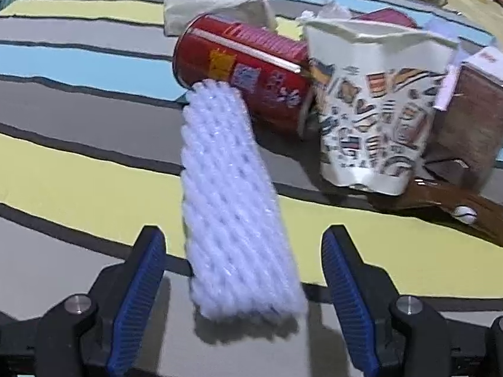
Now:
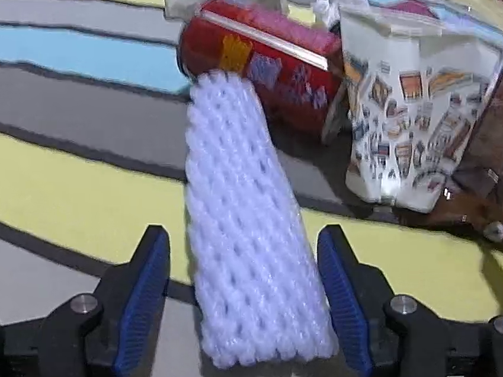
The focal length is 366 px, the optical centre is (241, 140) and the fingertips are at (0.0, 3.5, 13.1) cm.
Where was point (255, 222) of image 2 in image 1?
[237, 200]
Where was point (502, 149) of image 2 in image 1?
[466, 138]
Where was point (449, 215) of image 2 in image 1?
[420, 201]
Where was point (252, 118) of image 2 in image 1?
[238, 117]
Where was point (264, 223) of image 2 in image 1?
[245, 202]
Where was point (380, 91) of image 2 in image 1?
[348, 91]
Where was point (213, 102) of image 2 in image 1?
[205, 104]
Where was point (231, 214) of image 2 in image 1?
[218, 192]
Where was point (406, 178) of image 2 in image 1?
[375, 167]
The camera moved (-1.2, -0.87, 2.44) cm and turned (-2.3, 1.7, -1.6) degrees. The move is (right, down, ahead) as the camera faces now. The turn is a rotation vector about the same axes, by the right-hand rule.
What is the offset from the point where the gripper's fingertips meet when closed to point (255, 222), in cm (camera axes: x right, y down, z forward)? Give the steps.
Match in image 1: (237, 200)
Lens distortion: small
Corrected for the turn = (237, 200) rotated by (2.3, -1.7, 1.6) degrees = (225, 185)
Disparity in y = 185 - 222 = -37 px
Pixels from centre = 185 - 140 = 45 px
Depth = (focal length * move down - pixels from centre * move ahead) / disparity = (366 * (-0.87) - 45 * 2.44) / (-37) = (-318.42 - 109.8) / (-37) = -428.22 / (-37) = 11.6 cm
Right of the camera = (x - centre x) * depth / focal length = (255 - 241) * 11.6 / 366 = 0.4 cm
Down from the camera = (y - centre y) * depth / focal length = (222 - 140) * 11.6 / 366 = 2.6 cm
From the fingertips = (right, down, depth) - fingertips = (0.4, 2.6, 11.6) - (0.0, 3.5, 13.1) = (0.4, -0.9, -1.5) cm
Would closing now pinch that exact spot? maybe
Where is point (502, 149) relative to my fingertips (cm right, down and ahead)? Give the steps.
Match in image 1: (466, 138)
Lens distortion: too large to triangulate
Estimated depth: about 14.3 cm
Right of the camera: about 12.5 cm
Down from the camera: about 0.4 cm
From the fingertips = (right, down, depth) - fingertips = (12.5, 0.4, 14.3) - (0.0, 3.5, 13.1) = (12.5, -3.1, 1.2) cm
Would closing now pinch that exact spot? no
